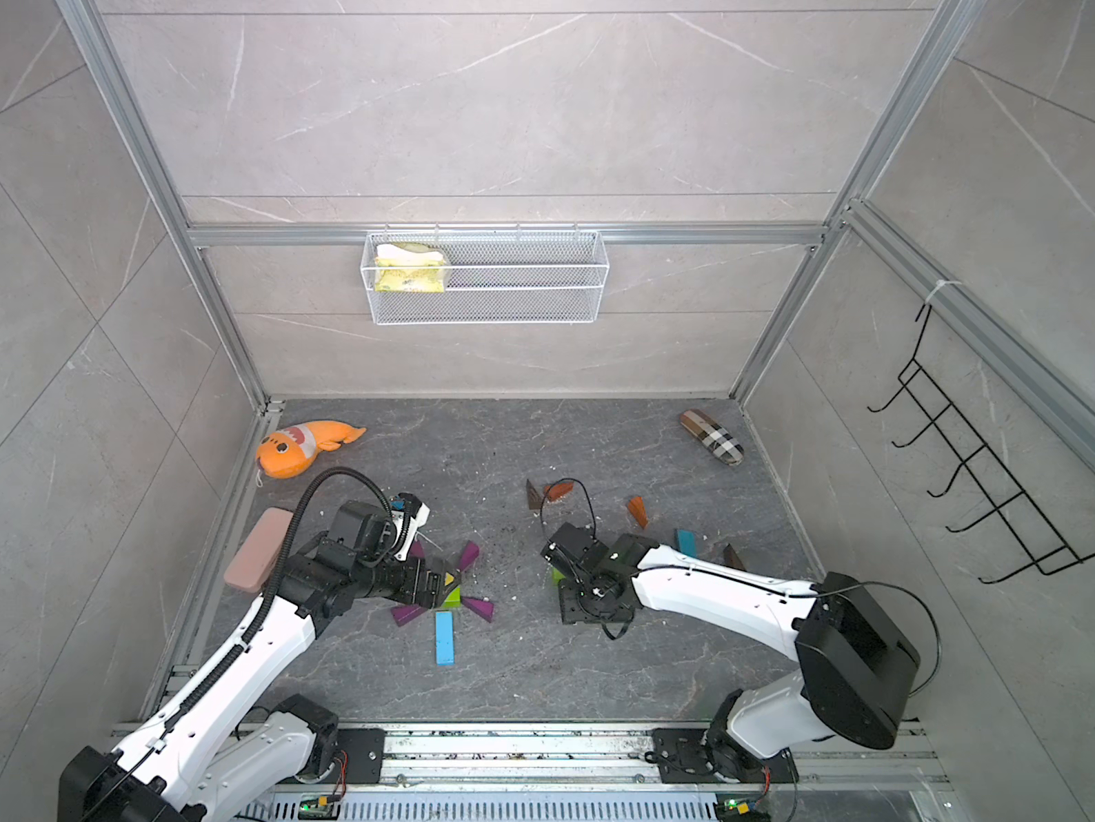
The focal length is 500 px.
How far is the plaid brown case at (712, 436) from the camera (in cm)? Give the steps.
Actual span: about 16.3 cm
Endpoints: (682, 411), (742, 460)
Span in the image = sqrt((742 - 682)^2 + (460 - 411)^2) = 77 px
Distance from the camera = focal length * actual span / span in the image = 500 * 16.3 / 77 = 105.8 cm
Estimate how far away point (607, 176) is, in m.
0.871
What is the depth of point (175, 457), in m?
0.923
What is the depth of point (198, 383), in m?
1.018
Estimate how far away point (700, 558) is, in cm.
95.8
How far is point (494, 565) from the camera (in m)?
0.952
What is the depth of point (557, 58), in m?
0.737
